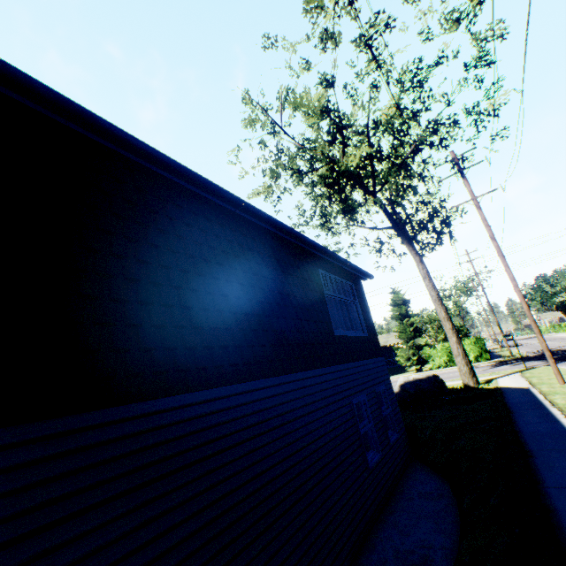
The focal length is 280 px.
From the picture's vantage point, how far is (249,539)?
12.1 feet

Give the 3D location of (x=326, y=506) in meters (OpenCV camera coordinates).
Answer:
(0.80, 4.11, 5.20)

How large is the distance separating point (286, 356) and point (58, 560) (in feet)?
13.1

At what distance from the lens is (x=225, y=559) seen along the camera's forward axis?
335 cm

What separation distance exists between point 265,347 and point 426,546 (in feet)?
15.8

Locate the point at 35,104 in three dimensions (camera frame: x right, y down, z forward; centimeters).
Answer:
(-277, -200, 317)

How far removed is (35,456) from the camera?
7.73 feet

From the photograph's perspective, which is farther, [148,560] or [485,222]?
[485,222]

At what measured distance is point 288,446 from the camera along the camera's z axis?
16.1 feet

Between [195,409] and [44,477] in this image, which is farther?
[195,409]

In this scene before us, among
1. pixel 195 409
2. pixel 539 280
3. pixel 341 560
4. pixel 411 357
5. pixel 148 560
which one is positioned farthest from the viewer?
pixel 539 280

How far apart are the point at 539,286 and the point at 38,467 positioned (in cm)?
8809

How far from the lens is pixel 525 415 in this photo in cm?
832

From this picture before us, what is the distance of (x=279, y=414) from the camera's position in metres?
4.98

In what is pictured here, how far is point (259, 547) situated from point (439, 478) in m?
6.63

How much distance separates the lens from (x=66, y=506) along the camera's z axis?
2.41 meters

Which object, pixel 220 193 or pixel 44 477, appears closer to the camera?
pixel 44 477

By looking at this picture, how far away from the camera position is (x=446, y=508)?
21.1ft

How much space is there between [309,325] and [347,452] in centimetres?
298

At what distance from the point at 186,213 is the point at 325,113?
50.3ft

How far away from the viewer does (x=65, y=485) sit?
2.44 m

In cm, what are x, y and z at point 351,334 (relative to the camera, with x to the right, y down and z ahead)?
(219, 165, 904)

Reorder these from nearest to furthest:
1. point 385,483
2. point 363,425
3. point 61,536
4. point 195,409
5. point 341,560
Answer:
point 61,536, point 195,409, point 341,560, point 385,483, point 363,425
